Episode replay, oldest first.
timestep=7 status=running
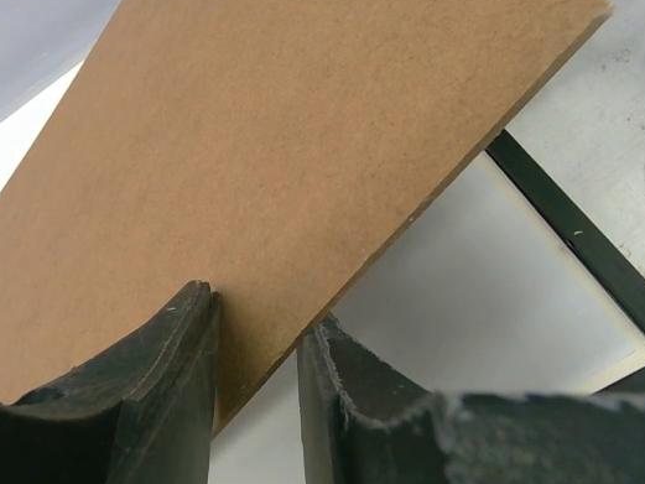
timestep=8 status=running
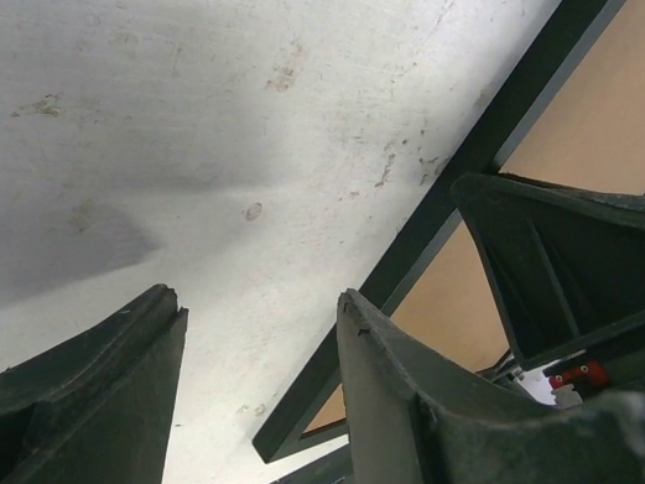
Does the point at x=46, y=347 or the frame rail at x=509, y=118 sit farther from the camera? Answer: frame rail at x=509, y=118
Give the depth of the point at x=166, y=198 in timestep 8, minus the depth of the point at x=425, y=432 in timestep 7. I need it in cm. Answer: 11.2
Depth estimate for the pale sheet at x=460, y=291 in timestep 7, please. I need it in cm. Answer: 30.9
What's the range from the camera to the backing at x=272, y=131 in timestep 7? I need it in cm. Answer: 15.3
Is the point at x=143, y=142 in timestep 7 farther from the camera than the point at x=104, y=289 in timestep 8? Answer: Yes.
